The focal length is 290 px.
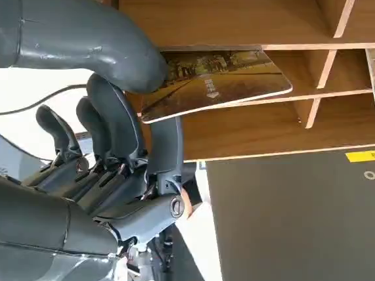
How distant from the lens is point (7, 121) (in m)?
0.381

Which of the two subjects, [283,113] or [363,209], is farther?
[363,209]

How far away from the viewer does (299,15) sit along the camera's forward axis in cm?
13.8

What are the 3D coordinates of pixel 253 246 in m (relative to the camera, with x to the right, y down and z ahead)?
(0.057, 0.094, 0.255)

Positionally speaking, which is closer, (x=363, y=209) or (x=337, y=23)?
(x=337, y=23)

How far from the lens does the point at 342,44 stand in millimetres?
130

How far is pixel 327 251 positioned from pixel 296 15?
0.653ft

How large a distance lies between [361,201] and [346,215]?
0.023 meters

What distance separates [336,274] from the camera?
0.235 meters

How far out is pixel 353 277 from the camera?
23.2 cm

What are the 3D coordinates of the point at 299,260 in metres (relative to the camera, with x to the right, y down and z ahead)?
(0.093, 0.100, 0.244)

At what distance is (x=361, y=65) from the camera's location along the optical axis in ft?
0.506

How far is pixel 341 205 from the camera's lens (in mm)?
276

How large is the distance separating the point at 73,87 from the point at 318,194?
11.70 inches

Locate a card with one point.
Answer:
(224,81)

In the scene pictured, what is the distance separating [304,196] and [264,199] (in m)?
0.038

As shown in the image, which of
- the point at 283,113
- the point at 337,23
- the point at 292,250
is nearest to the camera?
the point at 337,23

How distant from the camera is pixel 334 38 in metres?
0.131
